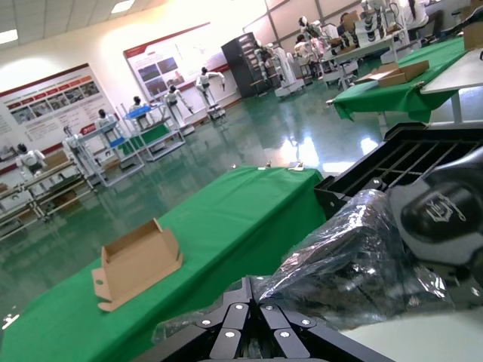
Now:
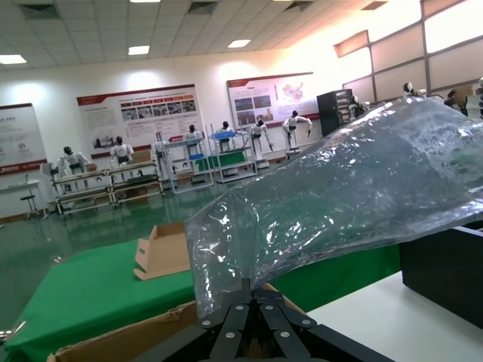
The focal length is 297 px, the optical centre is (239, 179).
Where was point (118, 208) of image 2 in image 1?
[49, 221]
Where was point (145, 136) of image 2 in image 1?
[51, 134]
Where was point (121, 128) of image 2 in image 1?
[19, 133]
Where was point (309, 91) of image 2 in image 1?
[211, 43]
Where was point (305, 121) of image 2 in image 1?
[216, 76]
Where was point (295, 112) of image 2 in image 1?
[204, 69]
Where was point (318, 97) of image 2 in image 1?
[222, 47]
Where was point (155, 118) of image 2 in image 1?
[56, 112]
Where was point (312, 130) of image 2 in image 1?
[225, 82]
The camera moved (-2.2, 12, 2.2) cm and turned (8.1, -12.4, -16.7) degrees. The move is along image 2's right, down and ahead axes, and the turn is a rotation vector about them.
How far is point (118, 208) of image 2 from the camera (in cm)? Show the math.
In image 1: (49, 221)
Lens distortion: small
Without the rotation = (49, 221) rotated by (-8.1, 12.4, 16.7) degrees = (118, 214)
Disparity in y = 214 − 208 = 6 px, too small to triangulate
Estimated depth ≈ 644.2 cm
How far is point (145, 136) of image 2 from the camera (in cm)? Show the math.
In image 1: (51, 134)
Lens distortion: small
Without the rotation = (51, 134) rotated by (-8.1, 12.4, 16.7) degrees = (145, 141)
Disparity in y = 141 − 136 = 5 px, too small to triangulate
Estimated depth ≈ 795.6 cm
